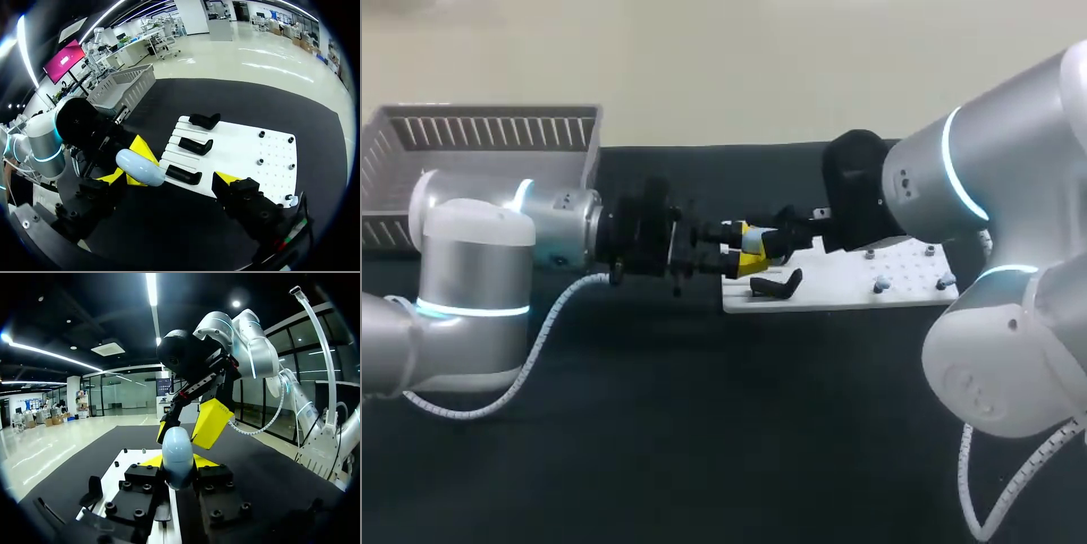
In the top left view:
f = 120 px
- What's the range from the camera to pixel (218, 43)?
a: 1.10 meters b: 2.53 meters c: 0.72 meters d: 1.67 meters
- b
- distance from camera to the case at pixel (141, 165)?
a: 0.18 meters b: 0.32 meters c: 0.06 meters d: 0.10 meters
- d
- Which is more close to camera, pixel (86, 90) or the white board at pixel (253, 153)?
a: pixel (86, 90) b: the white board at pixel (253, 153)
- b
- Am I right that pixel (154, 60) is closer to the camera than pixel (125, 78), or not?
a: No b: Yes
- a
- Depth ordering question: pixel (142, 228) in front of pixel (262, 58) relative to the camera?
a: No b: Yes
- b
